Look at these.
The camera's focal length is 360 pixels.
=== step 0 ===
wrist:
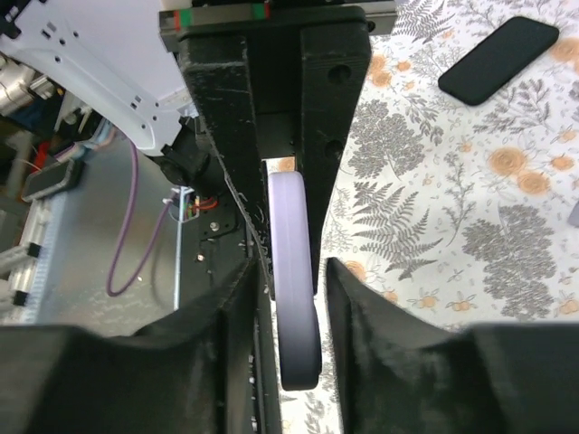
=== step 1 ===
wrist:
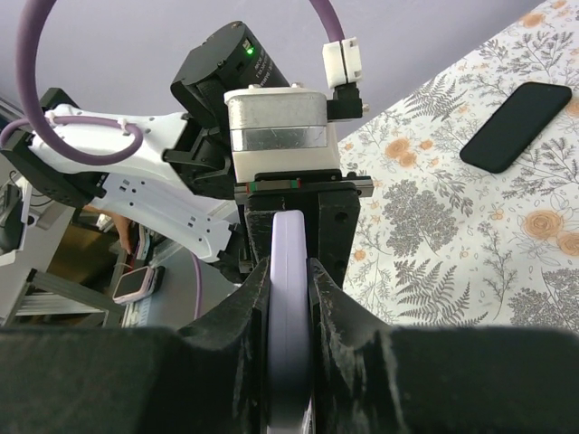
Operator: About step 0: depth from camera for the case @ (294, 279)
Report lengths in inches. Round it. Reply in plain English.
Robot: About 4 in from the camera.
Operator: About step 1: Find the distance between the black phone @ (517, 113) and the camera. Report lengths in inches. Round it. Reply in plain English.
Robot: Around 20 in.
